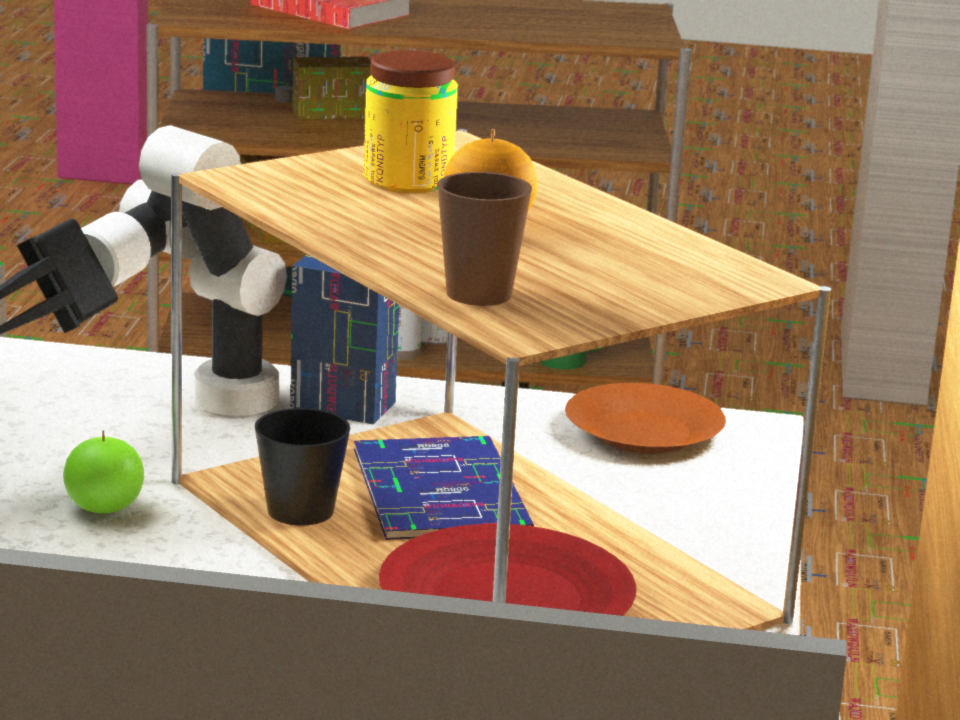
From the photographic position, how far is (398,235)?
6.025 feet

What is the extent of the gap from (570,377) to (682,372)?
0.593 m

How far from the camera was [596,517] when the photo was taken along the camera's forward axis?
2.028m

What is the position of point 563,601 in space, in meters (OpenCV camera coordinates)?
(0.069, 0.199, 1.867)

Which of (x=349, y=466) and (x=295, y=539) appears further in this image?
(x=349, y=466)

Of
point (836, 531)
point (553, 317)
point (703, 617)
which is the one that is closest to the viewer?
point (553, 317)

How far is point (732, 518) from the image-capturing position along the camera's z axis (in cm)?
205.5

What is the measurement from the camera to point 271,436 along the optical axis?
6.583ft

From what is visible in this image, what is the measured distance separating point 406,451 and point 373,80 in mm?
377

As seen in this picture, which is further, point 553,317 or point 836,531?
point 836,531

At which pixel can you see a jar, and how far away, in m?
(409, 120), 1.911 m

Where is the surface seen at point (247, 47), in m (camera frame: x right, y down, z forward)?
(-0.395, -0.531, 3.852)

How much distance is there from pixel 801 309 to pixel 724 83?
5.657 ft

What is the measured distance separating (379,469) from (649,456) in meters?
0.272

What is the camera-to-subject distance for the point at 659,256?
5.970 feet

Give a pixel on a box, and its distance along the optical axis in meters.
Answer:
(341, 344), 2.192 meters

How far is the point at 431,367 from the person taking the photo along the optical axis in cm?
357.3

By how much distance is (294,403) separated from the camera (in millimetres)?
2232

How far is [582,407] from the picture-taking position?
2.239 m
